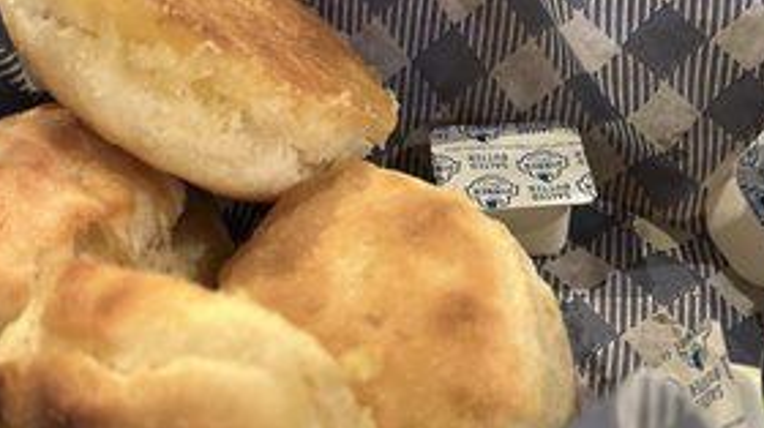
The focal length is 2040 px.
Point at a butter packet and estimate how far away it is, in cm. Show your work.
Location: (517, 178)
Edges: (432, 137), (590, 203)
Apparent size = √((590 - 432)² + (203 - 137)²) = 171 px
Real size ≈ 3.5 cm
Depth = focal length × real size / apparent size = 2040 × 3.5 / 171 = 41.8 cm
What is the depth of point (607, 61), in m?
0.42
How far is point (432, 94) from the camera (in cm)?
43.5
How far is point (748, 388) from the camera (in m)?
0.39
